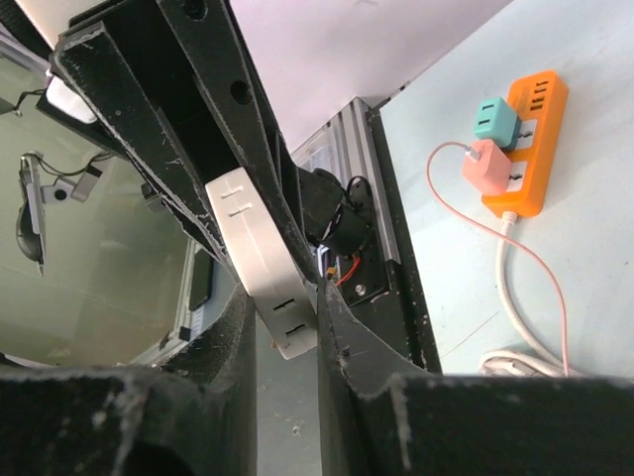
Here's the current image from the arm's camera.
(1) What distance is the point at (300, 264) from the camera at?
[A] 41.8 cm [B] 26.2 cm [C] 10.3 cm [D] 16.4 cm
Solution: D
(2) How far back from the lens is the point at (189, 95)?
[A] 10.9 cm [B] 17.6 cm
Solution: B
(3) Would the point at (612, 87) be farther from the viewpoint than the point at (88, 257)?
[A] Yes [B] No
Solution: B
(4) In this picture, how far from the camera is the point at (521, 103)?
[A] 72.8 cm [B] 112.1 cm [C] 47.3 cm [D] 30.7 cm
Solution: C
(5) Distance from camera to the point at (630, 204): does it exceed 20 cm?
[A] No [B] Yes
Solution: B
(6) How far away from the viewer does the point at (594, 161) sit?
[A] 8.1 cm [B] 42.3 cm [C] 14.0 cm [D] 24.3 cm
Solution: B
